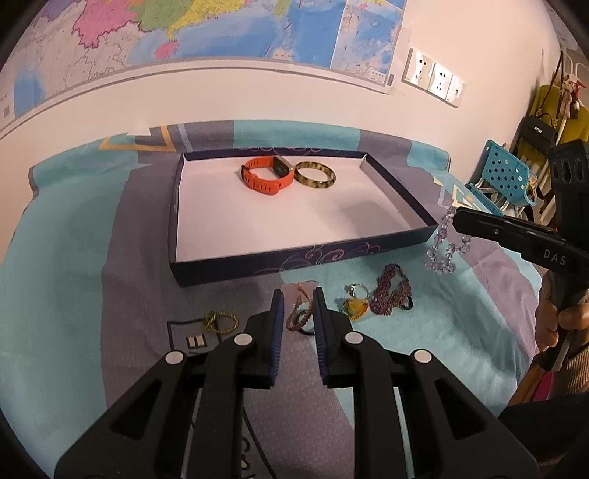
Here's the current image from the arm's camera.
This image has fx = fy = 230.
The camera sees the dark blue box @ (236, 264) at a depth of 16.8 cm.
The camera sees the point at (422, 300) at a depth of 20.1 cm.
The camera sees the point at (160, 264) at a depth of 17.6 cm.
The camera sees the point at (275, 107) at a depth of 34.7 cm.
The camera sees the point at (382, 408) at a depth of 4.6 cm.
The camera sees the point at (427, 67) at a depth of 34.3 cm.
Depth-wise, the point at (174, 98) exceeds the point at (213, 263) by 11.1 cm.
